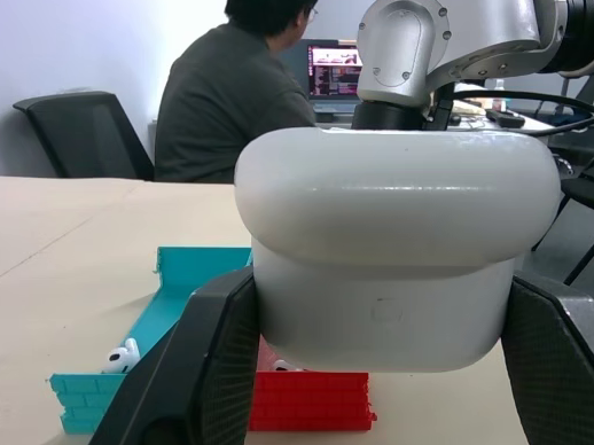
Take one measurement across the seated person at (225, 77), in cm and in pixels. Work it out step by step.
Physical size: about 27.3 cm
Edges: (169, 75), (296, 81)
Size in pixels = sqrt((296 - 169)^2 + (81 - 75)^2) = 127 px
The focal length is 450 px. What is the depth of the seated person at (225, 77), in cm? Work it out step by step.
Depth = focal length * physical size / size in pixels = 450 * 27.3 / 127 = 96.7 cm
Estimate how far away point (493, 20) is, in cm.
25.9
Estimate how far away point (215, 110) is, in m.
0.901
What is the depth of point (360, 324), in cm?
8.5
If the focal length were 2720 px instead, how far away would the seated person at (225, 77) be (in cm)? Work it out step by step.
Depth = focal length * physical size / size in pixels = 2720 * 27.3 / 127 = 584.7 cm
